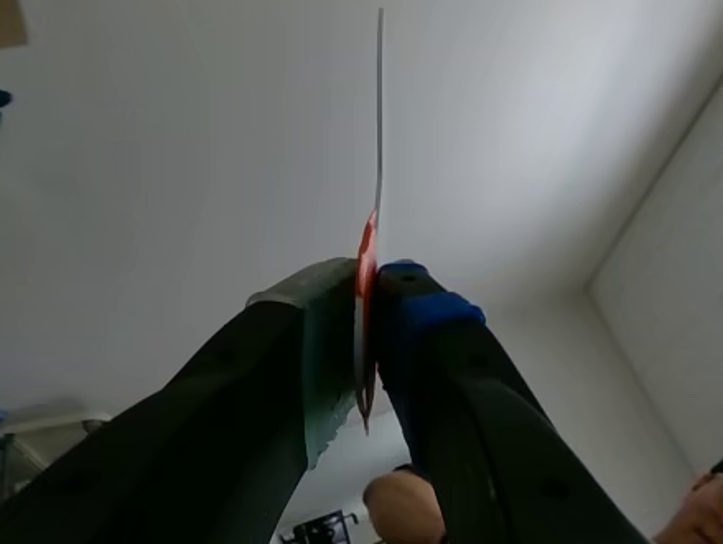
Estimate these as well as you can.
I'd like the distance from the camera to pixel (35, 144). Give it in metres.
approximately 1.22 metres
Tell me which of pixel (672, 434) and pixel (259, 106) is more distant from the lens.
pixel (672, 434)
Which of these is closer to the viewer: the thin pale strip seen at (379, 124) or pixel (354, 221)?
the thin pale strip seen at (379, 124)
Say the depth of pixel (2, 229). Give it in metres.
approximately 1.36 metres
How far do you reckon pixel (35, 144) is from the thin pale strip seen at (379, 124) in metres?
approximately 0.68 metres
Guess how far pixel (209, 276) is from the lens. Give it in metres.
approximately 1.73 metres
Along the viewing direction, how far away is pixel (588, 81) in metres?
approximately 1.58 metres
